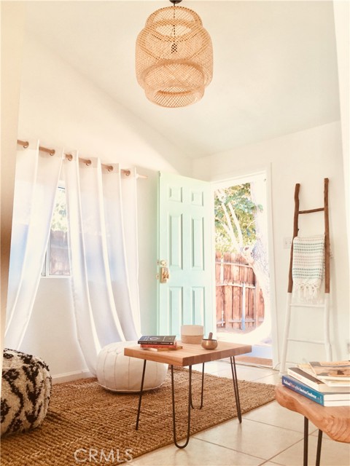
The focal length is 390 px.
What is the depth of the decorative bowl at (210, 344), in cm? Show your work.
Edge pixels: (201, 344), (218, 344)
Actual span ≈ 9.8 cm
Span in pixels = 218 - 201 = 17 px
Depth = focal length × actual span / span in pixels = 390 × 9.8 / 17 = 224.8 cm
